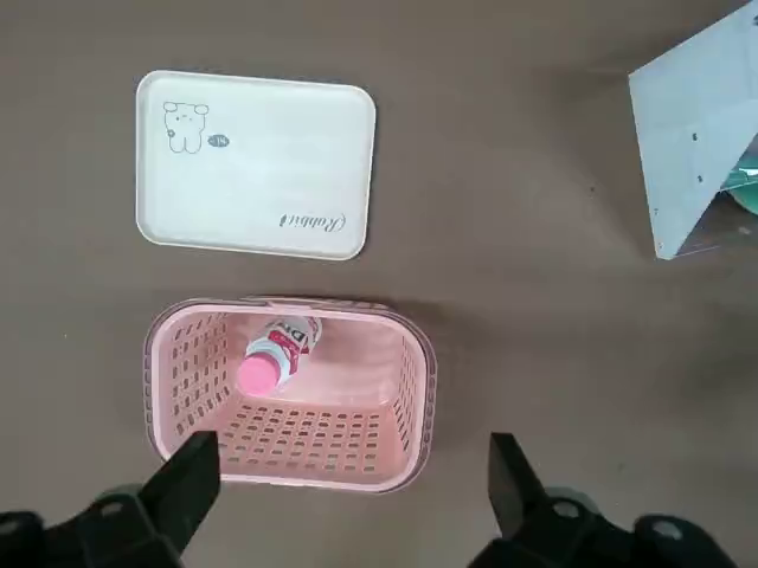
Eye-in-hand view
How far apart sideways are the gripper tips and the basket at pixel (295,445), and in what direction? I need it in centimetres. Centering the tool tip on the basket at pixel (295,445) calls for a sideways translation of 10.4 cm to the left.
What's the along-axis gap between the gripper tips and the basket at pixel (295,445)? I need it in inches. The forward distance from the fingertips along the tool axis to the basket at pixel (295,445) is 15.2 in.
